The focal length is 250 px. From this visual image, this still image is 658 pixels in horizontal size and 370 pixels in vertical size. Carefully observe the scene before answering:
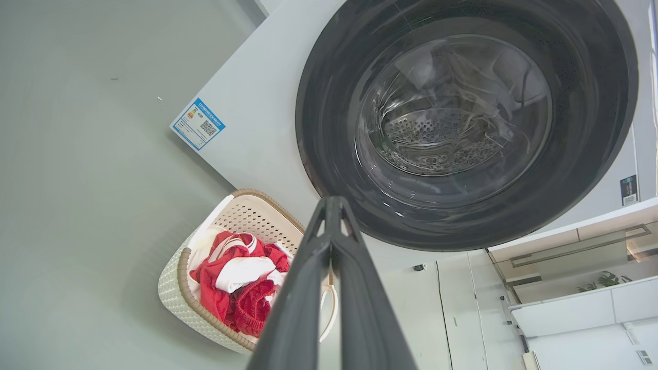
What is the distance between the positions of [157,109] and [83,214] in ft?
0.88

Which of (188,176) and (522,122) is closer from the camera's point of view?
(522,122)

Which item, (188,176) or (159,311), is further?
(188,176)

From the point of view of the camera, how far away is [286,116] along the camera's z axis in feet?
1.43

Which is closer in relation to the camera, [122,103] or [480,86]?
[480,86]

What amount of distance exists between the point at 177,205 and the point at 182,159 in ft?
0.35

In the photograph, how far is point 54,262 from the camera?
0.32 m

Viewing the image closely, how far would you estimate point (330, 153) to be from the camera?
0.44 m

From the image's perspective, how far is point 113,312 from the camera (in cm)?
35.8

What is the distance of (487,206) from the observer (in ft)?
1.52

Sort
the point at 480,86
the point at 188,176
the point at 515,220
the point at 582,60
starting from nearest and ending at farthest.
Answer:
the point at 582,60, the point at 480,86, the point at 515,220, the point at 188,176

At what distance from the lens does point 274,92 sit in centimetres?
41.5

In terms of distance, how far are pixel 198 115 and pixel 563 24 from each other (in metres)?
0.56

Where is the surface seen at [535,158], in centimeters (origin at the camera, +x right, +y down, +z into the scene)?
(33.6, -6.3, 39.6)

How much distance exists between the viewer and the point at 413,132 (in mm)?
464

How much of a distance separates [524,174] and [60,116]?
2.541 feet

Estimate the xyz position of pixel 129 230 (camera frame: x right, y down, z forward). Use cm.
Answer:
(-33.5, 5.6, 41.2)

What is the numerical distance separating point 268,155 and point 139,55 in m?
0.38

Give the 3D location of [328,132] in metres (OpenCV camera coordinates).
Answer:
(0.000, -0.108, 0.421)

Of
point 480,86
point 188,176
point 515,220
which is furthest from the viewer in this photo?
point 188,176

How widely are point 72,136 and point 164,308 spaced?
32.0 centimetres

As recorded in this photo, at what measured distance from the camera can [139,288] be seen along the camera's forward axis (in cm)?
39.6

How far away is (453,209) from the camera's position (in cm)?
49.6
